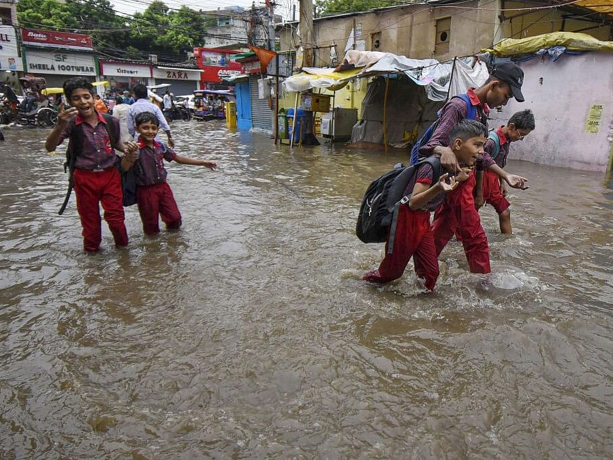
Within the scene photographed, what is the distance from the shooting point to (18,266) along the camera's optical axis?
4.38 m

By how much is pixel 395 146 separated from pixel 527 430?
13.4 m

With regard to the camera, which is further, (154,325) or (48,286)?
(48,286)

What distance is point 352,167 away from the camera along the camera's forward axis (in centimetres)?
1101

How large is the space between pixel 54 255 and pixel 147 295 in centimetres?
162

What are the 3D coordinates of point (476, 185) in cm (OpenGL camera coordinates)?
(148, 39, -412)

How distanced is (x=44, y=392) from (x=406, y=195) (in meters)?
2.50

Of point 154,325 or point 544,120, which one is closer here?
point 154,325

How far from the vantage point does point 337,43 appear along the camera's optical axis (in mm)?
17741

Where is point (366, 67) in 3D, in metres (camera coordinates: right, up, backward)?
(1.63, 4.46, -12.80)

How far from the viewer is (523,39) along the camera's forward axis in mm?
11034

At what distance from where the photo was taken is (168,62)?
4453 centimetres

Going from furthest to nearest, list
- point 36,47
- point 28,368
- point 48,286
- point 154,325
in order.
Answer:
1. point 36,47
2. point 48,286
3. point 154,325
4. point 28,368

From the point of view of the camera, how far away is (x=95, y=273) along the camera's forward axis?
4213mm

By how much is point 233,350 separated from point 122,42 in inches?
1808

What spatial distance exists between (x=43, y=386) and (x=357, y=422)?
1.74 metres

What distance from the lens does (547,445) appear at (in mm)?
2165

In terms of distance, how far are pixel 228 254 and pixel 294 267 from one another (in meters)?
0.80

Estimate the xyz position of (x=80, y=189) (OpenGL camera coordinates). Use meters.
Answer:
(-2.13, 0.38, -4.26)

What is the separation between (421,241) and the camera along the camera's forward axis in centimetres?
346

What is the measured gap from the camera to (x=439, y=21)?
14503mm

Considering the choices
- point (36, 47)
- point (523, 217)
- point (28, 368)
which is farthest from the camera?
point (36, 47)
